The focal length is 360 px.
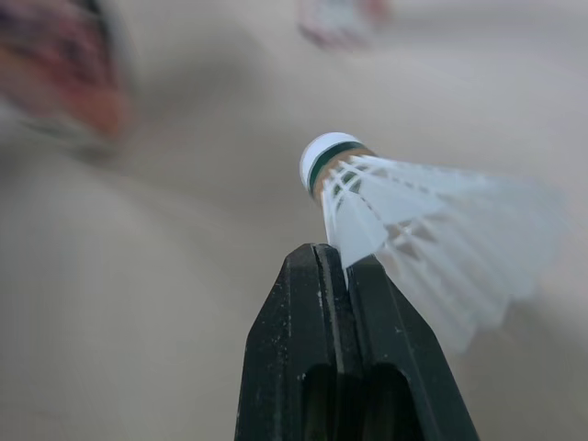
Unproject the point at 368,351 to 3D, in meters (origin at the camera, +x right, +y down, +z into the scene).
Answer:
(0.012, 0.021, 0.058)

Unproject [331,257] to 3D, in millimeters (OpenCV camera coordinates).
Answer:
(7, 8, 77)

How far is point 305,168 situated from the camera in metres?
0.122

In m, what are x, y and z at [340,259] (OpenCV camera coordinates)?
(0.009, 0.008, 0.077)

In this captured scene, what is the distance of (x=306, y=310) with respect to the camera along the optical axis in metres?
0.063

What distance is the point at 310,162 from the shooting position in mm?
120

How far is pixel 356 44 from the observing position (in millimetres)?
268

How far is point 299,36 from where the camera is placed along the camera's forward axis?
291 millimetres

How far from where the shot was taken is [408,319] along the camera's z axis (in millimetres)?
63

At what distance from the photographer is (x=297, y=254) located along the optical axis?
0.078m

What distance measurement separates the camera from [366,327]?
60 millimetres

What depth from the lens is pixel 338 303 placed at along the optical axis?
2.60 inches

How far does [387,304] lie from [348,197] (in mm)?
40
